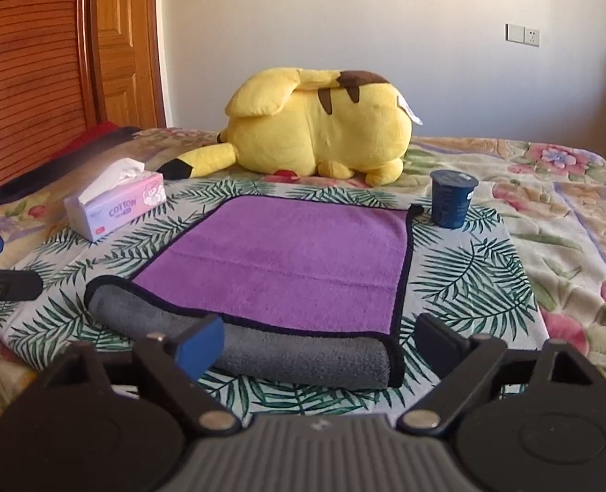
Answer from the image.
> Which is nearer in depth, the surface at (x=572, y=455) or the surface at (x=134, y=331)?
From the camera's viewpoint, the closer of the surface at (x=572, y=455) and the surface at (x=134, y=331) is the surface at (x=572, y=455).
> How far away does the surface at (x=159, y=94) sit from the point where this was shot?
The range from the camera to the surface at (x=159, y=94) is 1.747 m.
> What's farther from the viewpoint: the surface at (x=188, y=91) or the surface at (x=546, y=76)?
Checking the surface at (x=188, y=91) against the surface at (x=546, y=76), the farther from the camera turns out to be the surface at (x=188, y=91).
